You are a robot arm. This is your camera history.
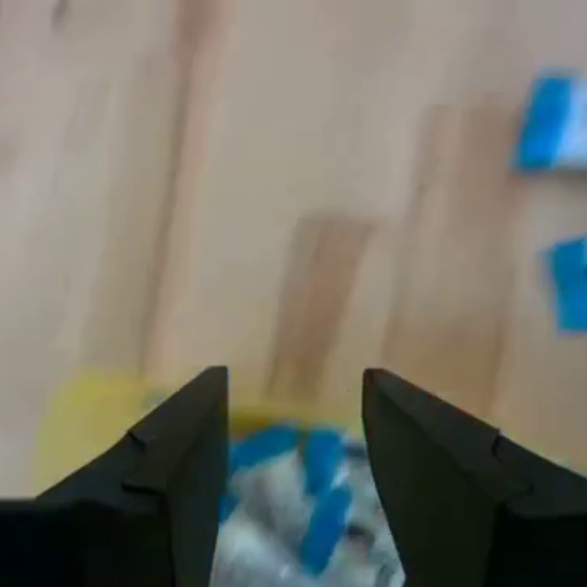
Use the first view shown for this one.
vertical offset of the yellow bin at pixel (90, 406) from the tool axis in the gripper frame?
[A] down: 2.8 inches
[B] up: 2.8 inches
A
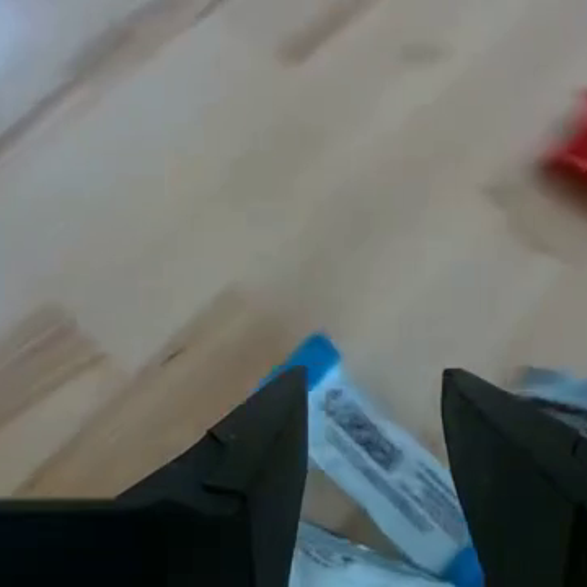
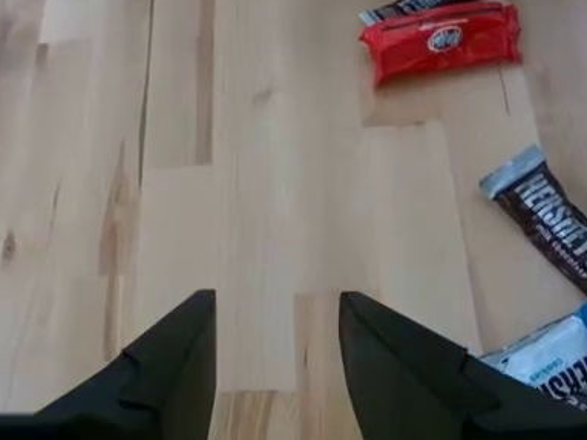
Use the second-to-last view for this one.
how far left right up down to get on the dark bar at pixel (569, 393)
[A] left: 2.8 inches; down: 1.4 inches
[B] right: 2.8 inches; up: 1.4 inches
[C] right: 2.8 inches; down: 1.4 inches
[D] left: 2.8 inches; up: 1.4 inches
C
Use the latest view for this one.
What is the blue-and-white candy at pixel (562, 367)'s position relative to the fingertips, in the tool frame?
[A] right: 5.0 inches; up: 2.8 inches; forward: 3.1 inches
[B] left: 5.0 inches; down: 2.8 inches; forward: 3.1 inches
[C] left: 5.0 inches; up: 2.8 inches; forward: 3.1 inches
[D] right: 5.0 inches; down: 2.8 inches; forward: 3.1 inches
D
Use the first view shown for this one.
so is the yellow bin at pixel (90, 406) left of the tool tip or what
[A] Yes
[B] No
A
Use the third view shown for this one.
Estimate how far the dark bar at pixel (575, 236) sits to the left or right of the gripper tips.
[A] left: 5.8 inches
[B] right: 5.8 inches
B
